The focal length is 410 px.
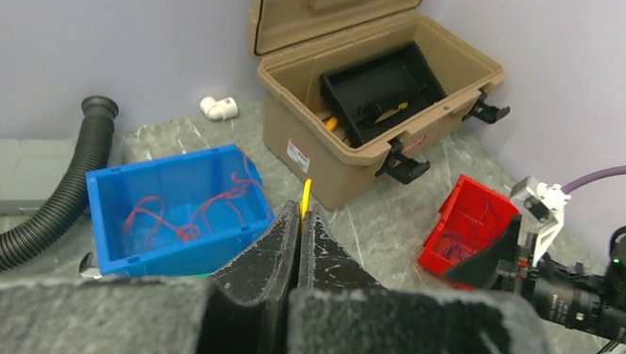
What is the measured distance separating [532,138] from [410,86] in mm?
275

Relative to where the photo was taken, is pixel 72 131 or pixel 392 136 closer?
pixel 392 136

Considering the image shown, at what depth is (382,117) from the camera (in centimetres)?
83.1

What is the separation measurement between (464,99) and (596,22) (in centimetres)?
25.6

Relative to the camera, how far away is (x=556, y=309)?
379mm

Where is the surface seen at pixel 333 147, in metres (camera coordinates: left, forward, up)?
(-0.030, 0.573, 0.041)

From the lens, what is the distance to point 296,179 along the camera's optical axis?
0.738 metres

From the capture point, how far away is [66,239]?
1.947 feet

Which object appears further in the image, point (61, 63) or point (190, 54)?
point (190, 54)

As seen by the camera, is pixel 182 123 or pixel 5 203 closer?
pixel 5 203

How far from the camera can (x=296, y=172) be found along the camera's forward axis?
0.728 meters

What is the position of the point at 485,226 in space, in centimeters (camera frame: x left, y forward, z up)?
(-31.6, 73.5, -9.1)

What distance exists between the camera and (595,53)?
0.680 meters

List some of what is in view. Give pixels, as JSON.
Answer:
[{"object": "thin yellow cable", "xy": [305, 190]}]

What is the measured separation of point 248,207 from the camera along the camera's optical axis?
26.53 inches

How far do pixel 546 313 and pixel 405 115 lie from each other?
0.540 metres

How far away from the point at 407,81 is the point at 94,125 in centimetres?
62.7

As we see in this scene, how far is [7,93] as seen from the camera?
0.592 meters
